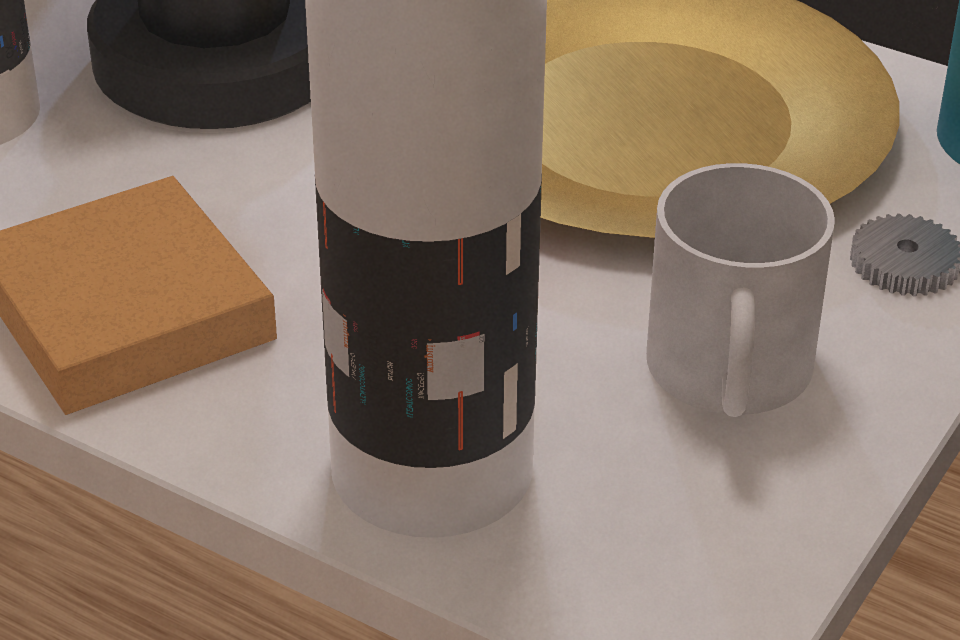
Which is at less depth: the mug @ (738, 298) or the plate @ (701, 102)? Reply in plain English.
Of the mug @ (738, 298) and the plate @ (701, 102), the one in front from the camera's view is the mug.
whats closer to the camera the spot at (785, 308) or the spot at (250, 119)
Reply in plain English.
Of the spot at (785, 308) and the spot at (250, 119), the shallower in depth is the spot at (785, 308).
Camera-to-gear @ (906, 254) range (inches)? Reply in plain English.
The gear @ (906, 254) lies at roughly 39.0 inches from the camera.
Compute the depth of the spot at (932, 605) in camera coordinates. Use inches. Reply in plain English.
Relative to the camera, the spot at (932, 605) sits at a depth of 75.1 inches.
Does the spot at (45, 474) fall at a range of less than 50 inches from the camera?
no
50 inches: is the box @ (127, 294) farther than that from the camera?
no
